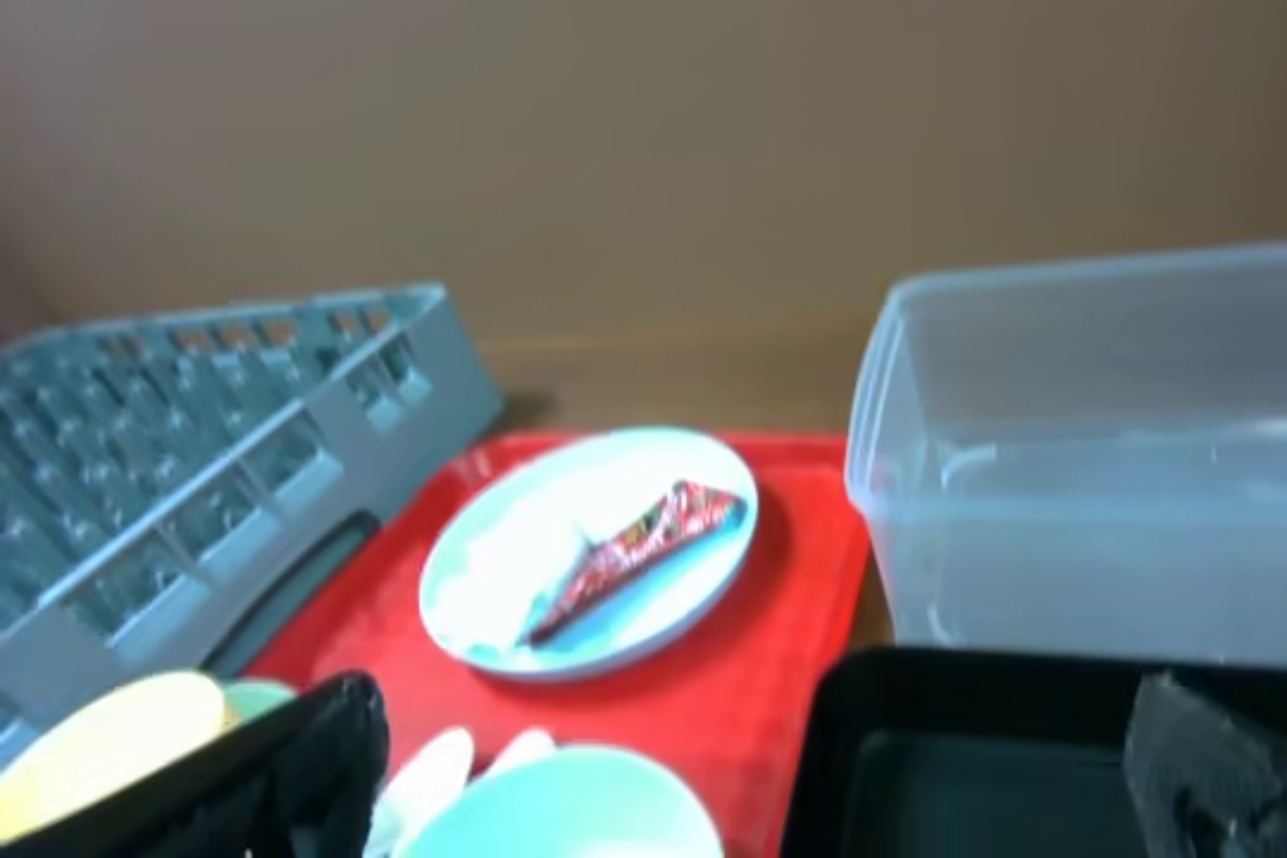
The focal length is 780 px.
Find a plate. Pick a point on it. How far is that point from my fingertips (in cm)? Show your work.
Where the fingertips would meet: at (753, 711), depth ≈ 9.5 cm
Plate: at (563, 501), depth ≈ 47.3 cm
Forward = object depth − fingertip depth = 47.3 − 9.5 = 37.8 cm
Right of the fingertips ≈ -11.7 cm
Down from the fingertips ≈ 1.1 cm
Straight-line distance = √(forward² + right² + down²) = √(37.8² + (-11.7)² + 1.1²) = 39.6 cm
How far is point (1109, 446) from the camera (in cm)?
41.0
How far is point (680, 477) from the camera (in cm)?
46.2
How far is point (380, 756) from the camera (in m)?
0.095
